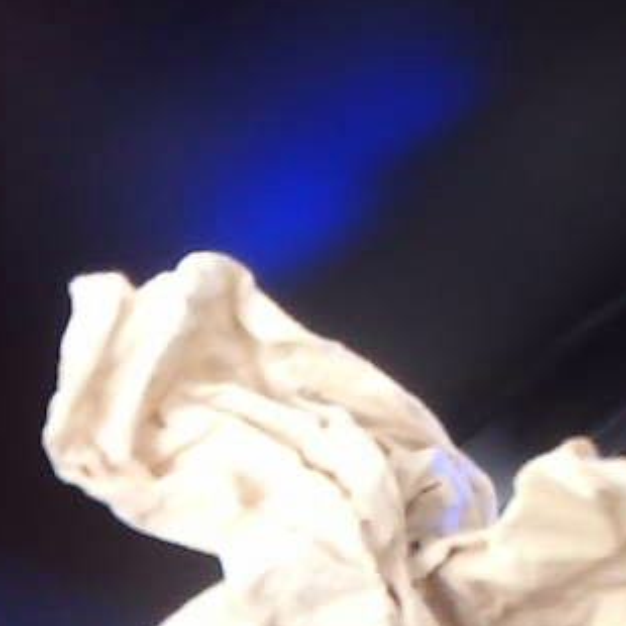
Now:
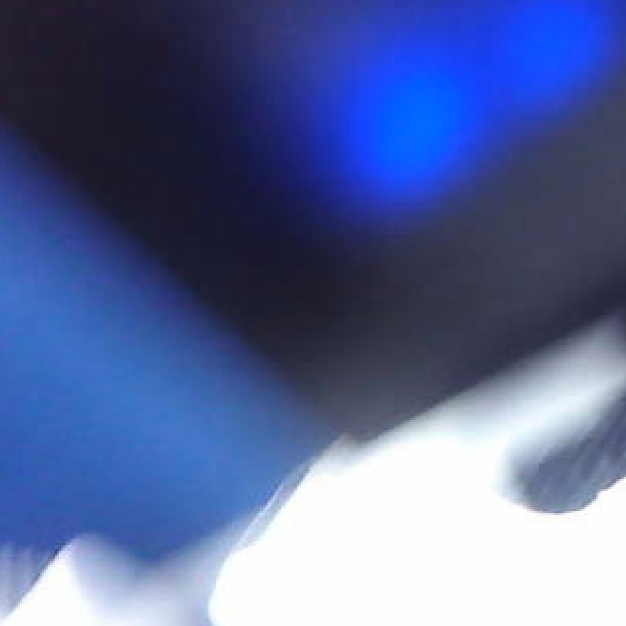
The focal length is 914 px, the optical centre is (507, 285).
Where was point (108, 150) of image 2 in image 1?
out of view
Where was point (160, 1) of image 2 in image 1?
out of view
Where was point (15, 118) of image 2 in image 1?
out of view
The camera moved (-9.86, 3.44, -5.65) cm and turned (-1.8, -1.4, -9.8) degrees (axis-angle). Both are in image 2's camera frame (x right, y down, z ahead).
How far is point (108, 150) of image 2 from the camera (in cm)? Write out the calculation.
In image 1: out of view, so can't triangulate
Depth ≈ 36.8 cm
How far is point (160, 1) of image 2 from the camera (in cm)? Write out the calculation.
In image 1: out of view, so can't triangulate
Depth ≈ 32.4 cm
